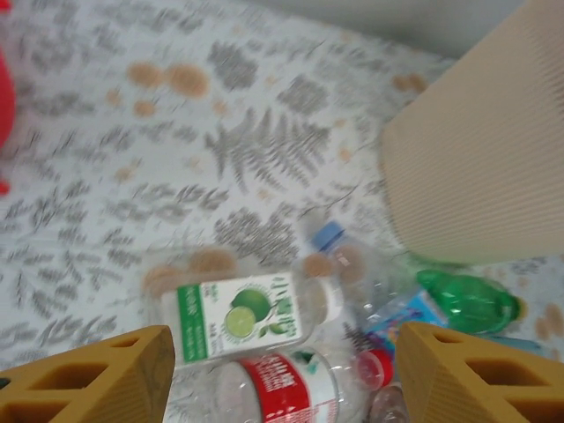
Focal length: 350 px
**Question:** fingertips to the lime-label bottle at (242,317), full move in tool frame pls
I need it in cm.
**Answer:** Move the gripper 3.0 centimeters left, 11.1 centimeters down and 13.0 centimeters forward.

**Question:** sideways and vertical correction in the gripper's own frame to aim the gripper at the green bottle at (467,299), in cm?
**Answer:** Aligning the claw with the green bottle at (467,299) in the tool frame takes 19.2 centimeters right and 16.3 centimeters down.

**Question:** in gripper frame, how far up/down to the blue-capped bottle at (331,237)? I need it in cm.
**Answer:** Shift 9.1 centimeters down.

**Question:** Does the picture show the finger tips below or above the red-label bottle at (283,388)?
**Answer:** The finger tips appear above the red-label bottle at (283,388) in the picture.

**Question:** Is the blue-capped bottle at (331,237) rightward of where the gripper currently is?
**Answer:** Yep.

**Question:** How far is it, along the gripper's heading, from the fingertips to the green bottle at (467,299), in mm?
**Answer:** Something like 217 millimeters.

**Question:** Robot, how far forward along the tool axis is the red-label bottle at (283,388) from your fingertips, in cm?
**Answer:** Around 8.7 centimeters to go.

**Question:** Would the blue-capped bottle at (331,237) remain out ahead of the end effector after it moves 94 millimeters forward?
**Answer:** Yep.

